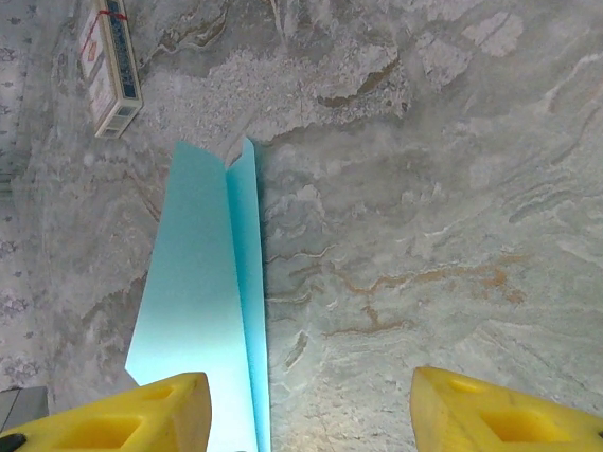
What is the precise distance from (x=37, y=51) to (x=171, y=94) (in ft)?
1.249

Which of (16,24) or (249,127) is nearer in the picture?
(249,127)

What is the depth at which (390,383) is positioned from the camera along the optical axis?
155 millimetres

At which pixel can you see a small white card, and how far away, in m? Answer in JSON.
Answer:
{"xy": [109, 62], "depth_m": 0.297}

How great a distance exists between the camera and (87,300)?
456mm

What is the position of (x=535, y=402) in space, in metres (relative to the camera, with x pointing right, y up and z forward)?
(0.041, -0.031, 0.071)

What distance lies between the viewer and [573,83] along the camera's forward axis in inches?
4.10

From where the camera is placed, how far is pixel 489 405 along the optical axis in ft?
0.232

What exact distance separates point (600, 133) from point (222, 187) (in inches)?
5.91

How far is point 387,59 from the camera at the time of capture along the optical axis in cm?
14.5

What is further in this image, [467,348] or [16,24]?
[16,24]

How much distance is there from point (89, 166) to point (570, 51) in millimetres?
415

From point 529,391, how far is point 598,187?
0.197 ft

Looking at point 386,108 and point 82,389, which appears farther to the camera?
point 82,389

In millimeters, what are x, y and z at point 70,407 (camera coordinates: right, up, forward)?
(-324, -254, 573)

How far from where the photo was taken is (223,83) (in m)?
0.223

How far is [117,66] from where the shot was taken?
0.298 metres

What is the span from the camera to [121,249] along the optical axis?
36.1cm
